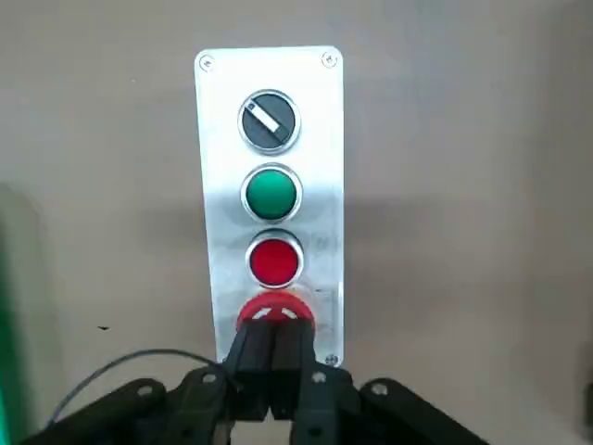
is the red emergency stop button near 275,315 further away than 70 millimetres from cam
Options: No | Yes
Yes
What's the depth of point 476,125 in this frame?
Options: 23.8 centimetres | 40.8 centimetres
23.8 centimetres
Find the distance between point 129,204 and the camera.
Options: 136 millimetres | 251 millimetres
251 millimetres
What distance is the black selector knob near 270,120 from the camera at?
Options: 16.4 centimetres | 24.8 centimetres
16.4 centimetres
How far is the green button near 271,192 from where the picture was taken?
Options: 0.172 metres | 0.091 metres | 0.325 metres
0.172 metres
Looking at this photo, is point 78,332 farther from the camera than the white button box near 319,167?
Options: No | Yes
Yes
